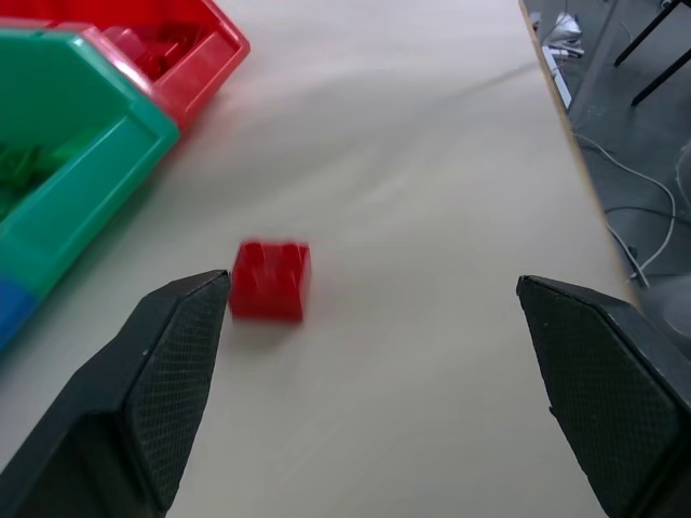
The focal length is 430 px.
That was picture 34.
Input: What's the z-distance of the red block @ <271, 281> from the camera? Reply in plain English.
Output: As far as I can tell, the red block @ <271, 281> is 0.177 metres from the camera.
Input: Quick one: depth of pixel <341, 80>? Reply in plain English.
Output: The distance between the lens and pixel <341, 80> is 0.336 metres.
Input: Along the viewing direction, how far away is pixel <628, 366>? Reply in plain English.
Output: Seen from the camera, pixel <628, 366> lies at a depth of 0.064 metres.
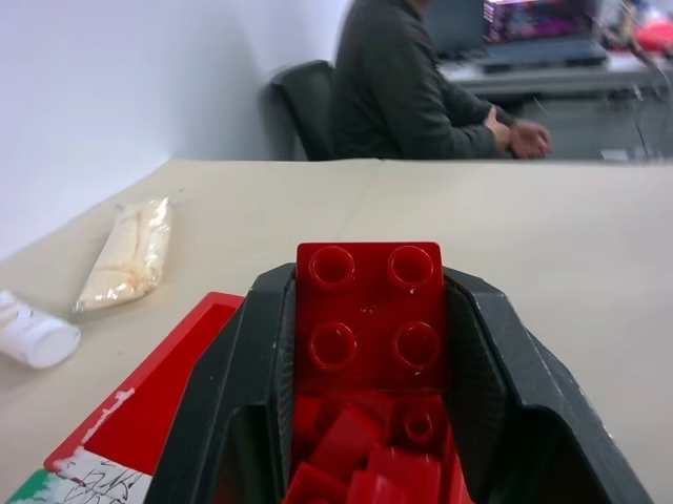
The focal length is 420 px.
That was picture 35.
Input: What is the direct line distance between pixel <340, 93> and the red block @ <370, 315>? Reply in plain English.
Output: Going straight from pixel <340, 93> to the red block @ <370, 315> covers 0.911 metres.
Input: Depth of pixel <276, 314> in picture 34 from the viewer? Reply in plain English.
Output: From the lens, pixel <276, 314> in picture 34 is about 0.185 metres away.
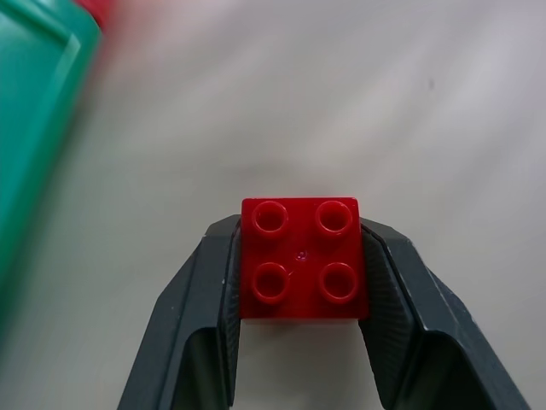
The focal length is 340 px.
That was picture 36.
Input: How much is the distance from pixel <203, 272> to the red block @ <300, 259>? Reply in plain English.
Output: In the real scene, pixel <203, 272> and the red block @ <300, 259> are separated by 0.026 metres, point to point.
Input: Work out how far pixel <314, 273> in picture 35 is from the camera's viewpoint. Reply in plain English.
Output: The distance from the camera to pixel <314, 273> in picture 35 is 0.087 metres.
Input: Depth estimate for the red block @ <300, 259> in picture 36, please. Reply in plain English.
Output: In camera coordinates, the red block @ <300, 259> in picture 36 has a depth of 0.082 metres.
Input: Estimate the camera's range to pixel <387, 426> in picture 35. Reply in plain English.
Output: As far as I can tell, pixel <387, 426> in picture 35 is 0.188 metres from the camera.
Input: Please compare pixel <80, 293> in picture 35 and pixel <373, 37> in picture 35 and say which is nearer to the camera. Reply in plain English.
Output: Between pixel <373, 37> in picture 35 and pixel <80, 293> in picture 35, the nearer to the camera turns out to be pixel <80, 293> in picture 35.
